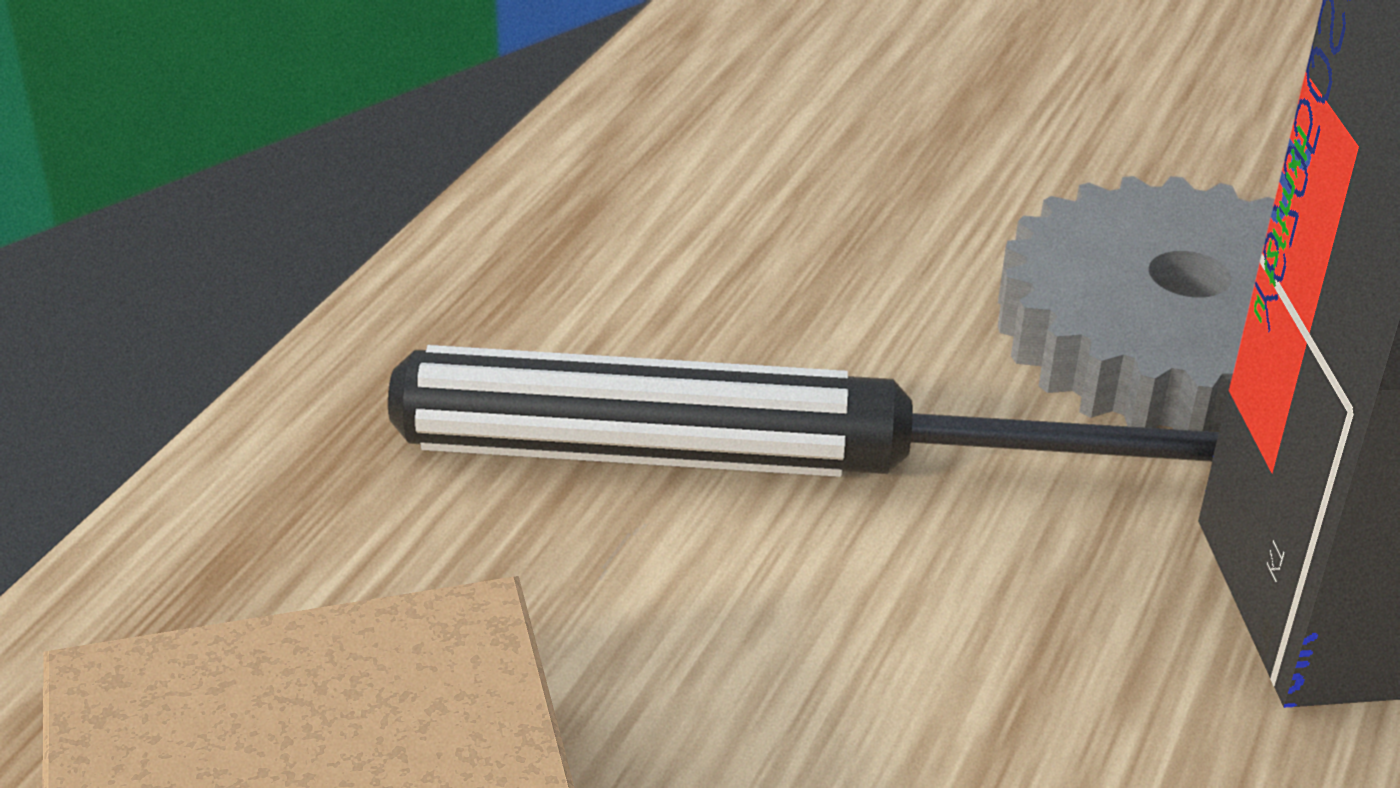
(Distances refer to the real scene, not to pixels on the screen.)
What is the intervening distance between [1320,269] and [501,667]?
0.112 meters

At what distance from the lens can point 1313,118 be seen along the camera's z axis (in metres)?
0.244

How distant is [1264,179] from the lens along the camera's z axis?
1.213ft

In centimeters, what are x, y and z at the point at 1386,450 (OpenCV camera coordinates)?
(8.2, 0.7, 23.6)

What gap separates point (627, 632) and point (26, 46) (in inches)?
44.35

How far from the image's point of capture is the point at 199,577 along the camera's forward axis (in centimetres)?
28.0

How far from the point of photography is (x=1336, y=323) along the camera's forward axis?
24.0cm

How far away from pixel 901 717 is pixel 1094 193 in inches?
4.75

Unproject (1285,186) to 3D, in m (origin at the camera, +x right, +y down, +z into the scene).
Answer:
(0.076, -0.027, 0.253)

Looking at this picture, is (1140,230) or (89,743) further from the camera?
(1140,230)

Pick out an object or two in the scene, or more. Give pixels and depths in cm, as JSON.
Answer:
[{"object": "gear", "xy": [1126, 303], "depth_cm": 31.7}]

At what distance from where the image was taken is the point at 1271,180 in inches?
14.55

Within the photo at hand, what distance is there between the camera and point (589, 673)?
26.6cm

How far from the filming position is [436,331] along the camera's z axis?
12.86 inches

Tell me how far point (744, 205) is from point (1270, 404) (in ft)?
0.406

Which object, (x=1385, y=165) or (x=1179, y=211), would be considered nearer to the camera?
(x=1385, y=165)

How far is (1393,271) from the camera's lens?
22.4cm

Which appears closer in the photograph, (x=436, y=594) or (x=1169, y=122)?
(x=436, y=594)
